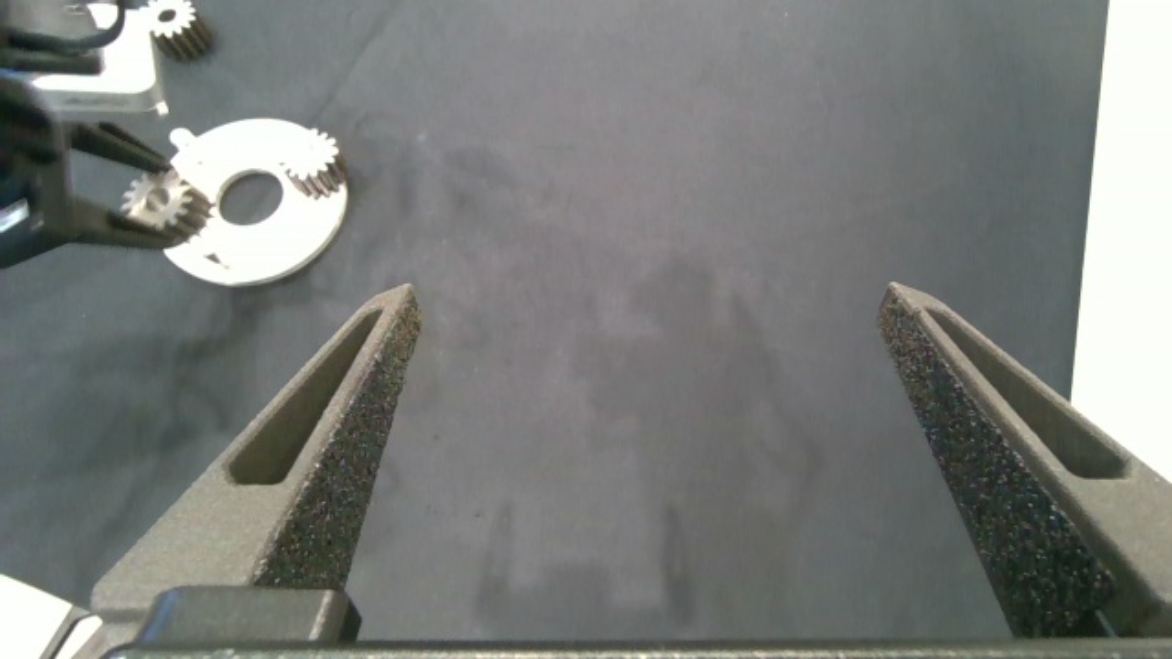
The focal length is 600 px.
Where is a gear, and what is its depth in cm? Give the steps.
Location: (315, 165)
Edge pixels: (297, 187), (337, 147)
Size in the image = √((337 − 297)² + (187 − 147)²) = 57 px
True size ≈ 4.1 cm
Depth = focal length × true size / size in the image = 600 × 4.1 / 57 = 43.2 cm
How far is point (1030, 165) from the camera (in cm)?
48.8
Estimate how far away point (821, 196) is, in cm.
47.1
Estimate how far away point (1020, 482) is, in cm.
8.1
